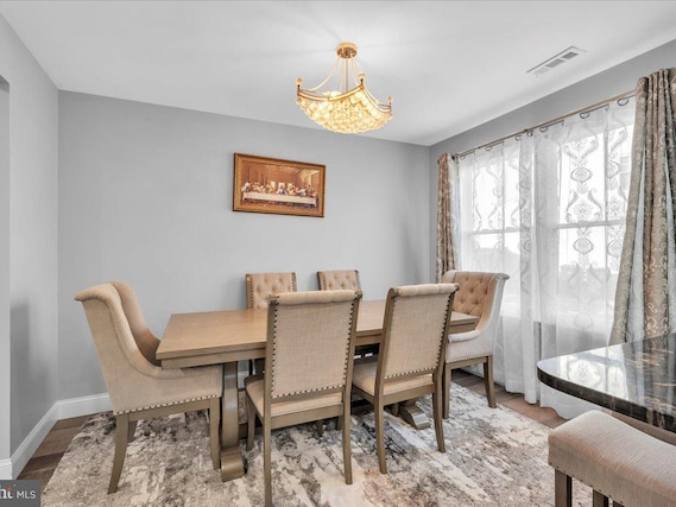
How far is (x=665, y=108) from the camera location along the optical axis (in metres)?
2.03

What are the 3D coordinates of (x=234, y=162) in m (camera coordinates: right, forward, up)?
(-0.97, 3.25, 0.86)

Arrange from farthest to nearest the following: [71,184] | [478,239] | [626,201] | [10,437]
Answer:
[478,239]
[71,184]
[626,201]
[10,437]

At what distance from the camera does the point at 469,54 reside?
7.50 feet

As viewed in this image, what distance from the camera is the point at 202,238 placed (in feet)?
10.4

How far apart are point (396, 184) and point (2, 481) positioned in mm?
3868

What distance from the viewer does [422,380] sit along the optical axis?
207 centimetres

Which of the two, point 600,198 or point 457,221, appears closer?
point 600,198

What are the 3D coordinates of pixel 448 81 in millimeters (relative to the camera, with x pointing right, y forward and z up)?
(856, 2674, 1334)

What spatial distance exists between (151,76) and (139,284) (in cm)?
165

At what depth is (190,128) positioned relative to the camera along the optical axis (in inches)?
123

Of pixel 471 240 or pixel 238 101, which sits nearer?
pixel 238 101

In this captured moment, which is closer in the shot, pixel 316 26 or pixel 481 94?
pixel 316 26

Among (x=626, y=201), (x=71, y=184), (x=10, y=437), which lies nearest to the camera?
(x=10, y=437)

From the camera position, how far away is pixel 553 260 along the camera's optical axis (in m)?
2.79

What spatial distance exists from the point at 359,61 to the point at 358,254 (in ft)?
6.47

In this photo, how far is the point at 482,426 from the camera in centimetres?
245

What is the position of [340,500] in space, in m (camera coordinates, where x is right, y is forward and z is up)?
(0.01, 1.71, -1.22)

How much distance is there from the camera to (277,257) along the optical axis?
343 cm

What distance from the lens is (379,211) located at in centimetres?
397

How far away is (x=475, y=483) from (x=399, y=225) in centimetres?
274

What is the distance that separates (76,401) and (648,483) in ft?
11.3

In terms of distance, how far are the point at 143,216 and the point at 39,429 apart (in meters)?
1.66
